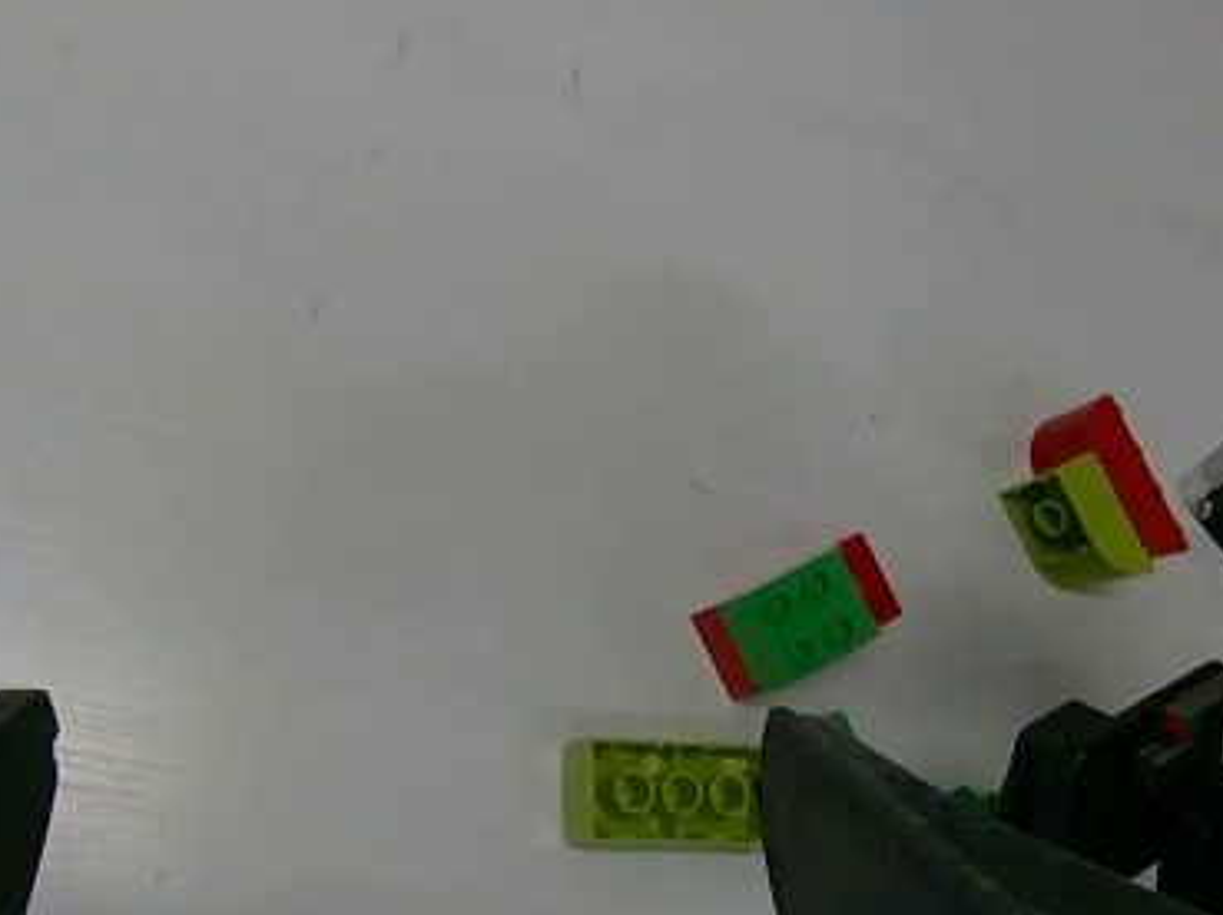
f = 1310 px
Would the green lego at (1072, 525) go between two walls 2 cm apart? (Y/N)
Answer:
N
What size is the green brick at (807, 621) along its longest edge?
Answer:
4.3 cm
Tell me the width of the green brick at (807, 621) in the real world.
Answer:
2.9 cm
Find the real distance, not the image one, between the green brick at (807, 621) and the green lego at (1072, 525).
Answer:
12.9 cm
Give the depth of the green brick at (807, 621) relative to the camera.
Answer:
40.1 cm
